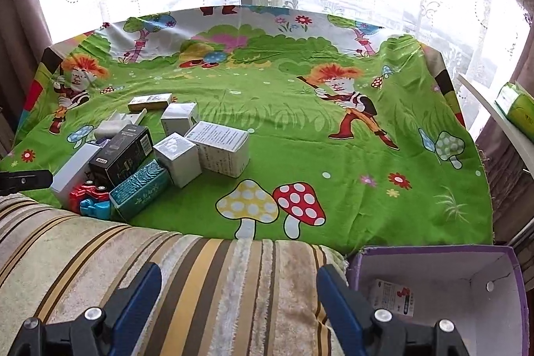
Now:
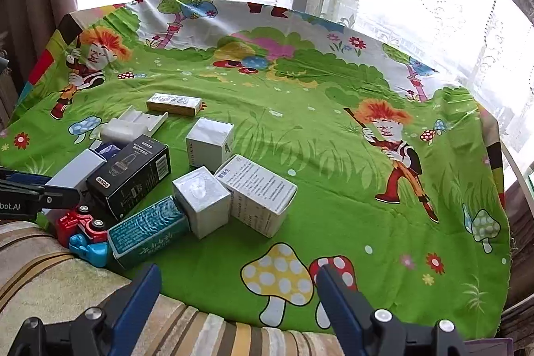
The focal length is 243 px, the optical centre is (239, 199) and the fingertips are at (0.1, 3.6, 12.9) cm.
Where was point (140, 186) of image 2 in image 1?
[131, 160]
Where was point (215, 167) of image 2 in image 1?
[184, 133]
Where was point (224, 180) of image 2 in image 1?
[191, 138]
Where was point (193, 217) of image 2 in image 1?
[170, 168]
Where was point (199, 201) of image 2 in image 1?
[173, 153]
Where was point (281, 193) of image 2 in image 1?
[236, 138]
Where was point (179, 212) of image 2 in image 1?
[161, 168]
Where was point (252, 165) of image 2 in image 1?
[212, 125]
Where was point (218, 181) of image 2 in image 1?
[186, 139]
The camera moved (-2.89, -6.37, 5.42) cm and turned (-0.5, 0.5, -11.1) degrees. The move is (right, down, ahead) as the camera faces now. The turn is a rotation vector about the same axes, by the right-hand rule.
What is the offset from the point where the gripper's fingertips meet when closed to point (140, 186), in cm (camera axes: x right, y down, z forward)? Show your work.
Match in image 1: (131, 160)
Lens distortion: too large to triangulate
Depth ≈ 22.4 cm
Right of the camera ≈ -9.7 cm
Down from the camera ≈ -1.3 cm
From the fingertips = (right, down, depth) − fingertips = (-9.7, -1.3, 22.4) − (0.1, 3.6, 12.9) = (-9.8, -4.9, 9.5) cm
Would the fingertips close on that exact spot? no
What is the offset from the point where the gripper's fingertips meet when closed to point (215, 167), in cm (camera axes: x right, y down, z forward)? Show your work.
Match in image 1: (184, 133)
Lens distortion: too large to triangulate
Depth ≈ 26.0 cm
Right of the camera = (x − centre x) × depth / focal length = (215 − 239) × 26.0 / 243 = -2.6 cm
Down from the camera = (y − centre y) × depth / focal length = (167 − 199) × 26.0 / 243 = -3.4 cm
From the fingertips = (right, down, depth) − fingertips = (-2.6, -3.4, 26.0) − (0.1, 3.6, 12.9) = (-2.7, -7.0, 13.1) cm
Would the fingertips close on that exact spot? no
